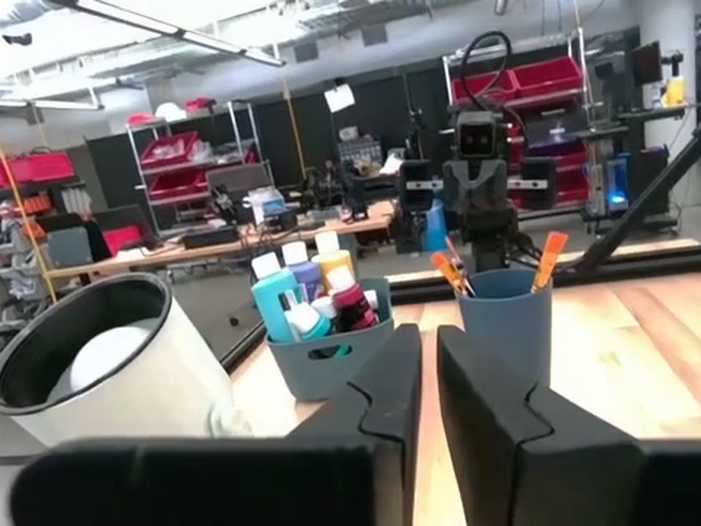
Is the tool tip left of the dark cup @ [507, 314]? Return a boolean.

true

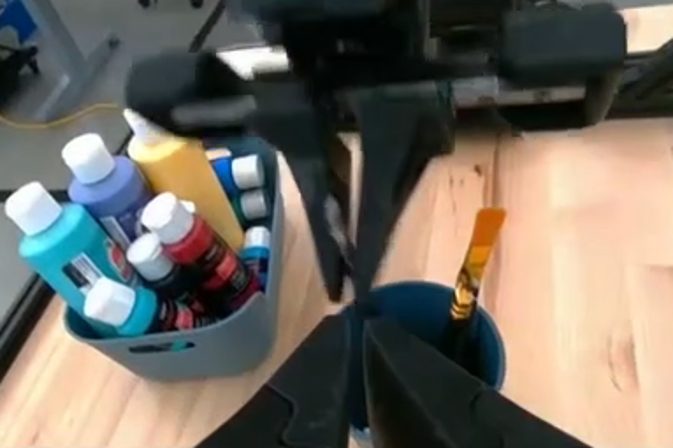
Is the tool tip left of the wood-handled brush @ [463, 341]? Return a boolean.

true

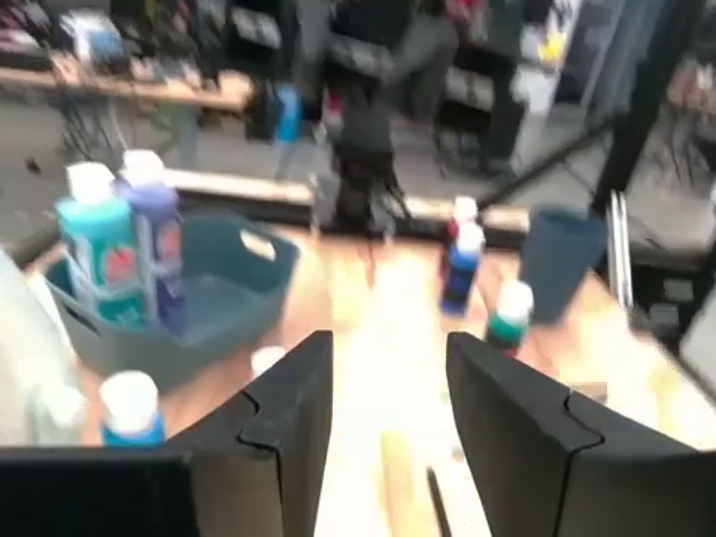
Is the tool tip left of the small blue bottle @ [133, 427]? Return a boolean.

false

